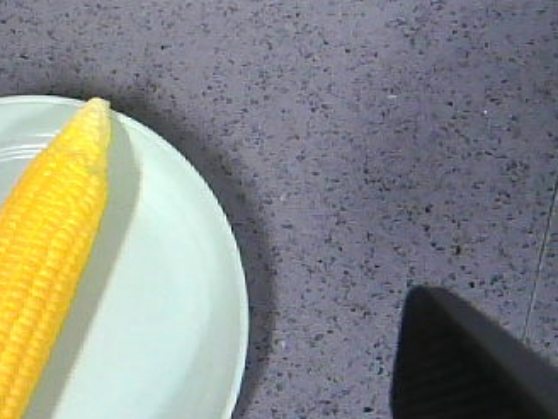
<question>How far must I push the gripper forward so the fingertips line up with the white plate (cm)?</question>
<answer>Approx. 18 cm.</answer>
<question>Aligning with the white plate. Lateral correction? Vertical correction (cm)?</question>
<answer>About 1 cm to the left and 16 cm down.</answer>
